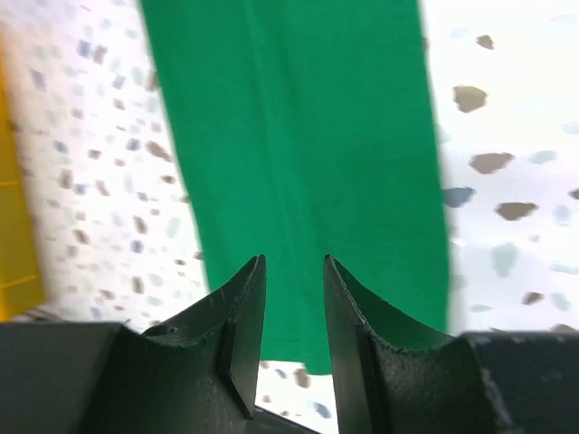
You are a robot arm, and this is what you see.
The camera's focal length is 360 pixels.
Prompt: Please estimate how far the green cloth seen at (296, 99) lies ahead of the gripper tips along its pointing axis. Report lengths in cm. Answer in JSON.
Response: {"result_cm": 13.8}

